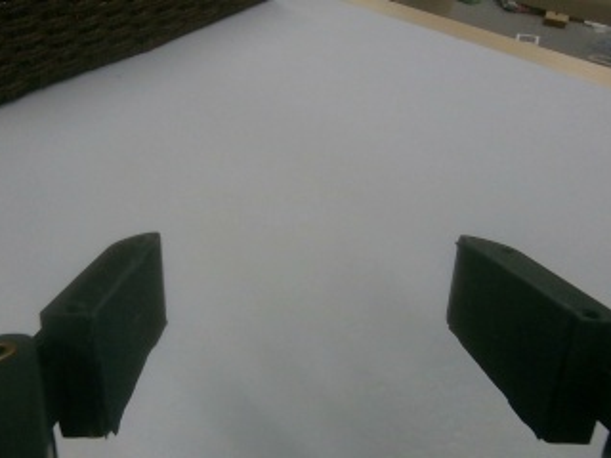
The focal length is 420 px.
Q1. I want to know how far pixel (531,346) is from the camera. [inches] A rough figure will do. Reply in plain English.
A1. From where the picture was taken, pixel (531,346) is about 3 inches away.

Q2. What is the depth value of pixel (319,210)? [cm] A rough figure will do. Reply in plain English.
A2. Relative to the camera, pixel (319,210) sits at a depth of 25 centimeters.

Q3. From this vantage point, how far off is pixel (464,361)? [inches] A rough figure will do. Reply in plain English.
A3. Pixel (464,361) lies at roughly 8 inches from the camera.

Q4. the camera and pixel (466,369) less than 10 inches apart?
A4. yes

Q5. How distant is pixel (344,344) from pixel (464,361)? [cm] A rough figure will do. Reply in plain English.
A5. Pixel (344,344) lies at a distance from pixel (464,361) of about 5 centimeters.

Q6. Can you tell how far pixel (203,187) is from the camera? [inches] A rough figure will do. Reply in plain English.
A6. Pixel (203,187) is at a depth of 10 inches.

